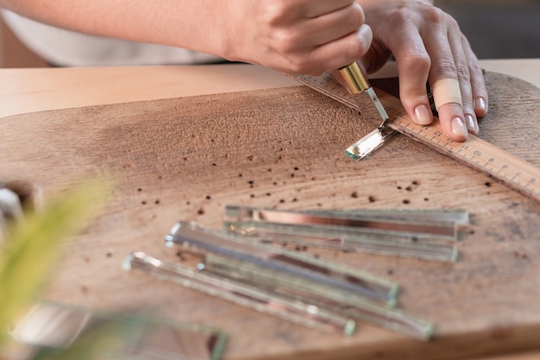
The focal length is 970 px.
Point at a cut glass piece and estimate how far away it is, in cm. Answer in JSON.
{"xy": [279, 267], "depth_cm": 46.7}
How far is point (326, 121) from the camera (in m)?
0.612
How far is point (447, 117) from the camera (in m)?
0.592
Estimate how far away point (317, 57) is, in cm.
58.5
